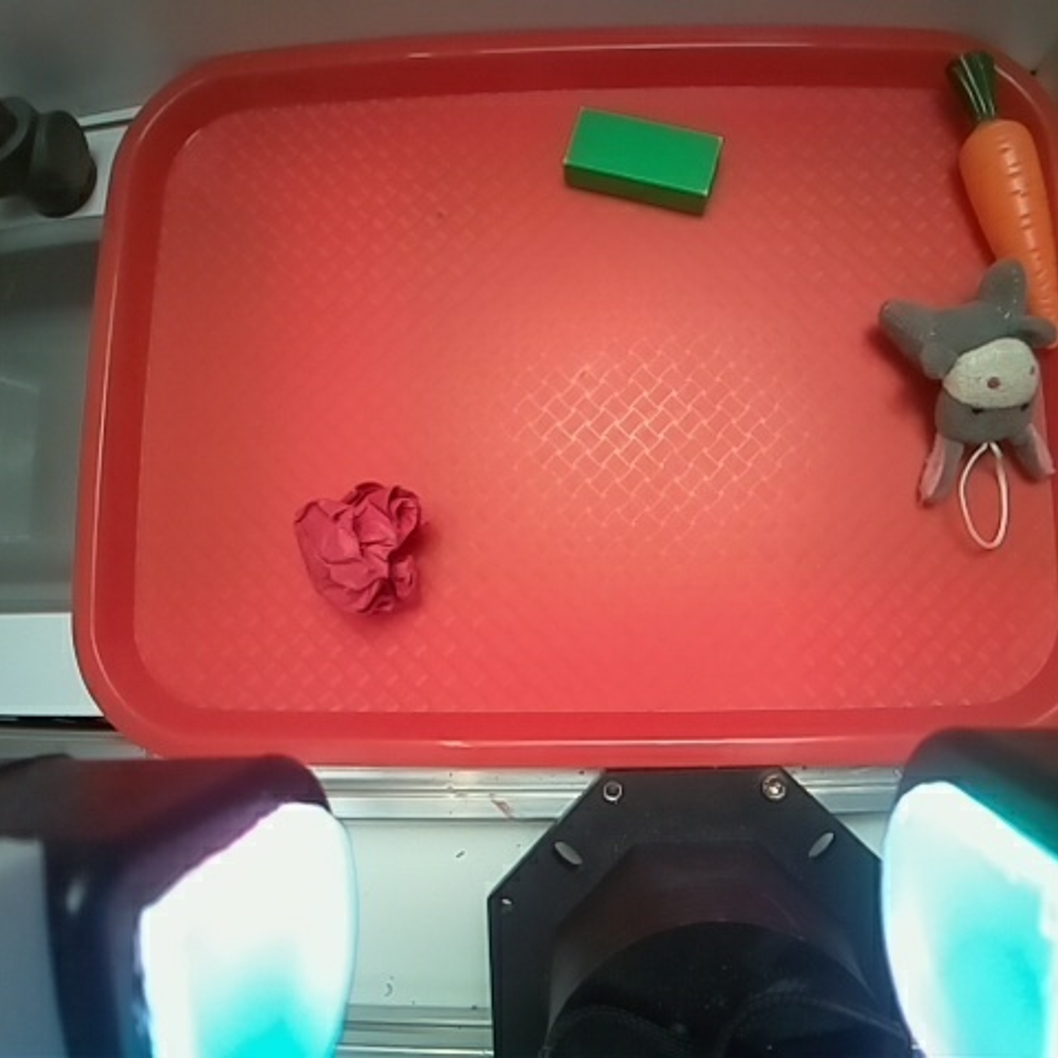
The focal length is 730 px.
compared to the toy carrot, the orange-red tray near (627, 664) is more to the left in this shot.
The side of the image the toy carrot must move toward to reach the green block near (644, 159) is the left.
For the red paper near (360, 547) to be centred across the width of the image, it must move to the right.
